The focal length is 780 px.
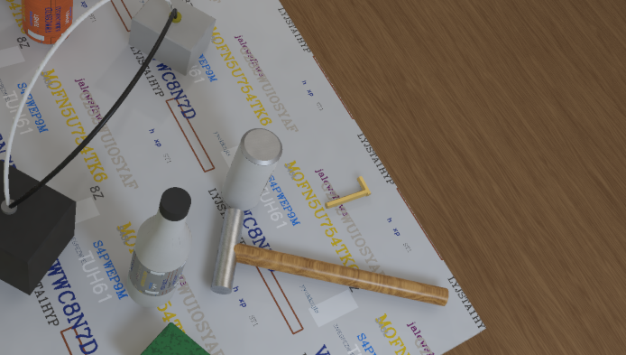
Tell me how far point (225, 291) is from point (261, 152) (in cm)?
18.2

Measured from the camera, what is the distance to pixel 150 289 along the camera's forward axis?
35.53 inches

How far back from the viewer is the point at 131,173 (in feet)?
3.39

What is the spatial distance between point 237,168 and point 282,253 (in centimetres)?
13.0

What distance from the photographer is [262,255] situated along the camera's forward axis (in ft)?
3.29

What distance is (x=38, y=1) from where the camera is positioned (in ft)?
3.32

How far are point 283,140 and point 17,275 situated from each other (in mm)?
414

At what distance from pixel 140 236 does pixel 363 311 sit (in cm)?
33.9

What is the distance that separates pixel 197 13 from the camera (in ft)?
3.66

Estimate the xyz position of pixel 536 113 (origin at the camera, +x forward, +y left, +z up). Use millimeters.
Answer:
(2288, -660, 189)

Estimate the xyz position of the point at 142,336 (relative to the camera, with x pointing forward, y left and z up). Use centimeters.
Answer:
(93.5, 20.3, -19.0)

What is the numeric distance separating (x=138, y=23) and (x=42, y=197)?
1.039 ft

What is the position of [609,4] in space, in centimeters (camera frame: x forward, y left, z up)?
(263.4, -101.0, 59.1)

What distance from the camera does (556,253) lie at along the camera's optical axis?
2.06 metres

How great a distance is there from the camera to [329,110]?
117.7 centimetres

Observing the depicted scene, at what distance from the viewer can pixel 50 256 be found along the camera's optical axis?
35.97 inches

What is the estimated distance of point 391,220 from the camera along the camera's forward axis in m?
1.11
